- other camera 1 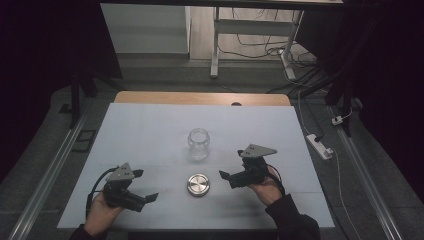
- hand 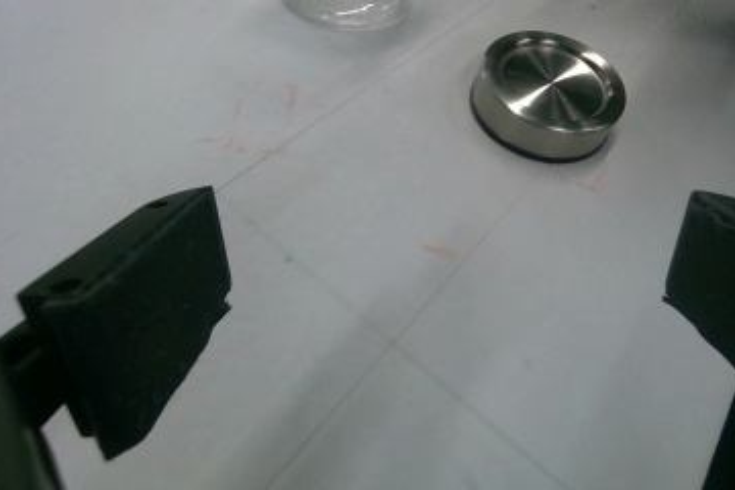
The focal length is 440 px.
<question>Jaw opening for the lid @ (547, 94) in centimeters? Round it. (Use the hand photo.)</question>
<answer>7cm</answer>
